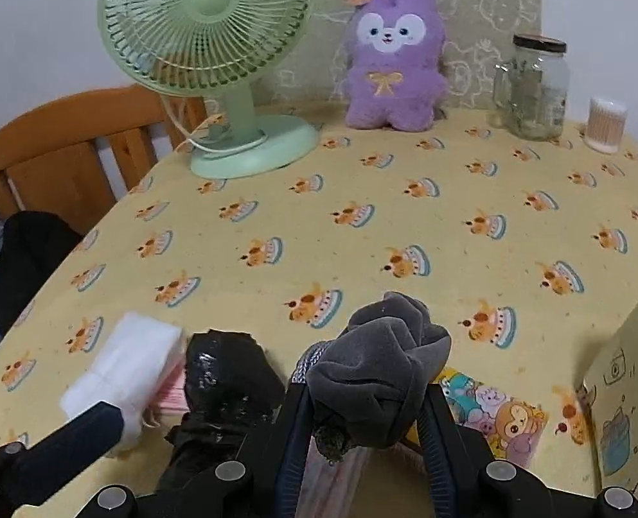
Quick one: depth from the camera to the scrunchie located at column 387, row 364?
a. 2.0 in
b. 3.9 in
b
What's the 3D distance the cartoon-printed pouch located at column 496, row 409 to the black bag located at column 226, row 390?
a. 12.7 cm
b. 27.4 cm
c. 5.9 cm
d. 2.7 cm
a
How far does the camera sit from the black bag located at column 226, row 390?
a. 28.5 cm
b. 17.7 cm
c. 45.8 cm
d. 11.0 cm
b
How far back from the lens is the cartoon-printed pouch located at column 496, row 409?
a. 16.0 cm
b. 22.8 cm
a
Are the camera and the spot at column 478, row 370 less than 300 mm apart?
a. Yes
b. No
a
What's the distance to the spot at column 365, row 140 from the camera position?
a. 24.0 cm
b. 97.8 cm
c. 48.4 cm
c
